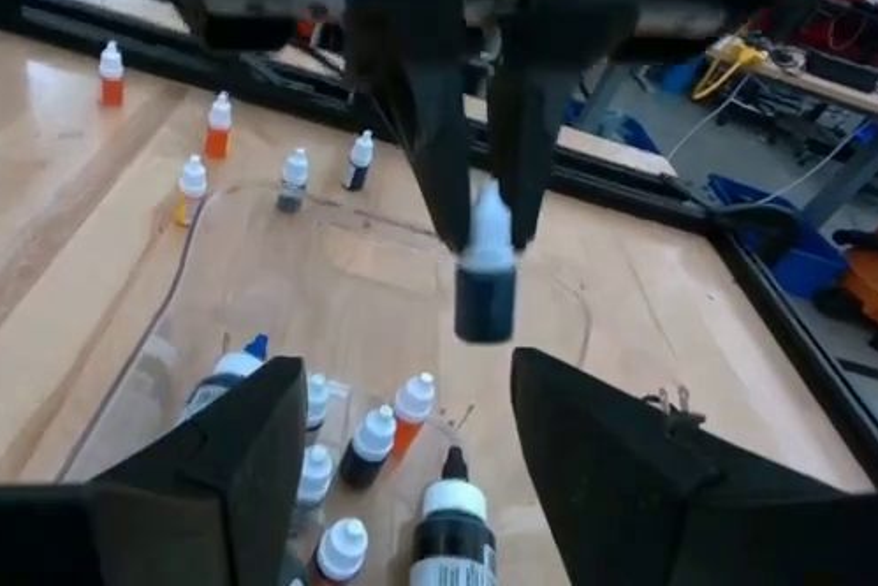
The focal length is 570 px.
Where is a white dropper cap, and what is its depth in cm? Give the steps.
Pixel: (343, 544)
Edge pixels: (319, 549), (366, 549)
Size in pixels = 366 - 319 = 47 px
True size ≈ 1.8 cm
Distance from the camera = focal length × true size / size in pixels = 570 × 1.8 / 47 = 21.8 cm
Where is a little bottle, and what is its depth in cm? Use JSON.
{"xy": [190, 182], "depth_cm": 35.3}
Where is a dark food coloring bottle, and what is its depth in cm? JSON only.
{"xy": [372, 444], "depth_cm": 24.5}
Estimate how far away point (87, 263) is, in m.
0.323
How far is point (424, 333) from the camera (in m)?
0.356
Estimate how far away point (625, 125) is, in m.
2.954
